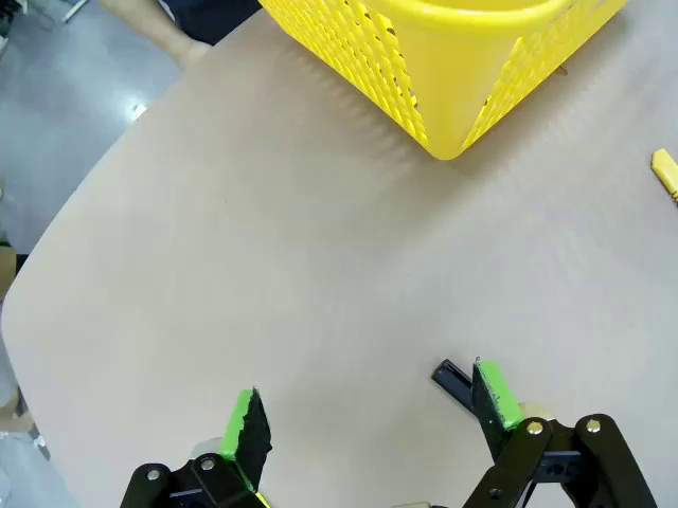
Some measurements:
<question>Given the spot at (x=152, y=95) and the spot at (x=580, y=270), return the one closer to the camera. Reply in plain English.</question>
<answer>In the depth comparison of the spot at (x=152, y=95) and the spot at (x=580, y=270), the closer one is the spot at (x=580, y=270).</answer>
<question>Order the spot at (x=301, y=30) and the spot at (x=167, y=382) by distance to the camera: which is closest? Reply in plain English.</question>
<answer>Comparing the spot at (x=301, y=30) and the spot at (x=167, y=382), the smaller distance from the camera belongs to the spot at (x=301, y=30).</answer>
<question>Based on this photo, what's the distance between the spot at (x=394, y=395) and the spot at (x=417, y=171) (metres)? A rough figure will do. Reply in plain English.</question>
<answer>A string stretched from the spot at (x=394, y=395) to the spot at (x=417, y=171) would measure 0.15 metres.</answer>
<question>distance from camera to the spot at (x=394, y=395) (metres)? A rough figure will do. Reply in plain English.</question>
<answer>The camera's distance to the spot at (x=394, y=395) comes out to 0.23 metres.</answer>
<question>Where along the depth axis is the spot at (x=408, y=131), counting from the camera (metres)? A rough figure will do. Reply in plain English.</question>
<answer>From the lens, the spot at (x=408, y=131) is about 0.24 metres away.</answer>
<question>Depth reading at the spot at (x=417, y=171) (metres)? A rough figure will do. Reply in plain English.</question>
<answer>The camera's distance to the spot at (x=417, y=171) comes out to 0.25 metres.</answer>
